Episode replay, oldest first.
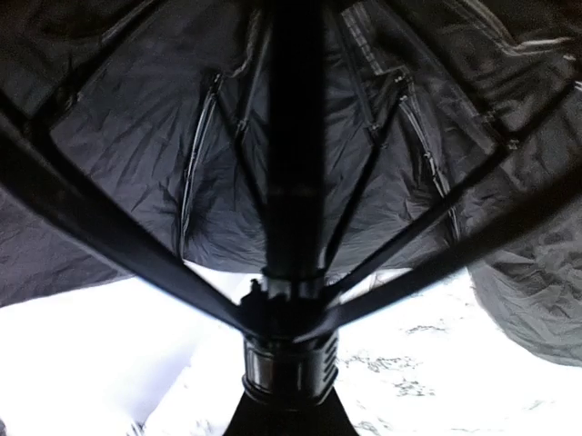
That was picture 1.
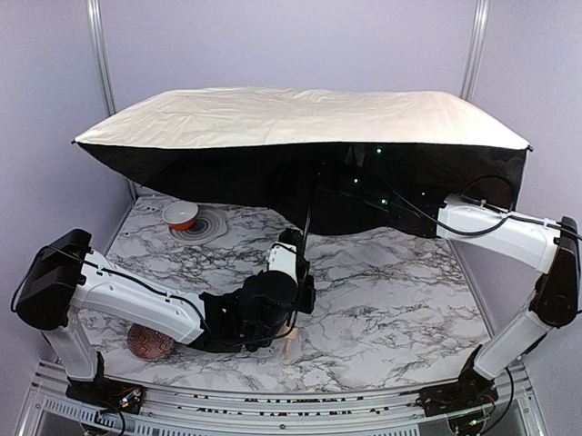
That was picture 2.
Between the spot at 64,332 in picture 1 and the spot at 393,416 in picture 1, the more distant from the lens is the spot at 64,332 in picture 1.
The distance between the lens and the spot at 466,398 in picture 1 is 295 millimeters.
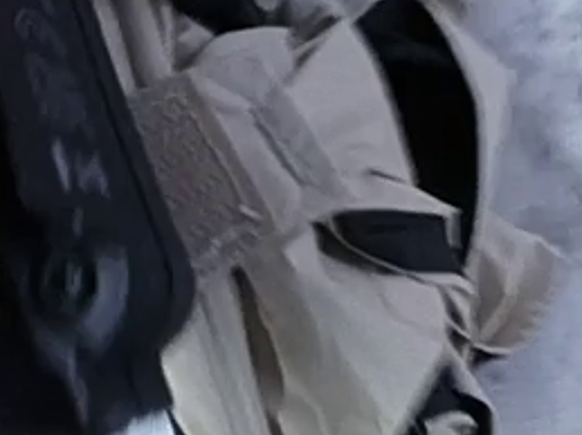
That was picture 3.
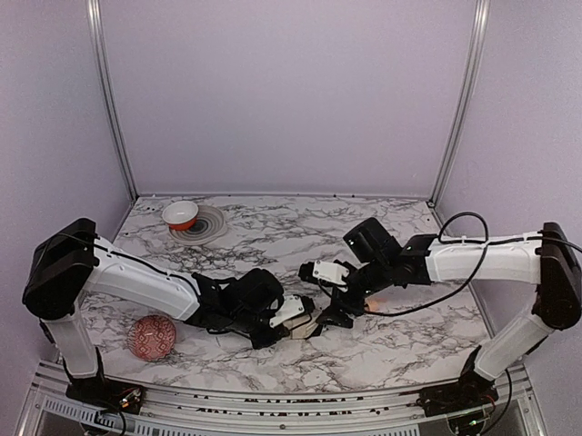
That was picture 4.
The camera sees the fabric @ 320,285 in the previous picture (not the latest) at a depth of 109 millimeters.
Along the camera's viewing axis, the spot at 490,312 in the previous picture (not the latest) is 164 millimeters out.
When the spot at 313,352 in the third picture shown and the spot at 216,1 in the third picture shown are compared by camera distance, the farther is the spot at 216,1 in the third picture shown.
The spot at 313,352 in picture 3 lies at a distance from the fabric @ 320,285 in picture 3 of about 10 millimeters.
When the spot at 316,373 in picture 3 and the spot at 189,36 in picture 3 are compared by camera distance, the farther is the spot at 189,36 in picture 3.
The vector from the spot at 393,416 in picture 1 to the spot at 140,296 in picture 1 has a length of 594 millimeters.
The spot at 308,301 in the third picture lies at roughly 107 millimeters from the camera.
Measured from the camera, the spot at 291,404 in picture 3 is 109 millimeters away.
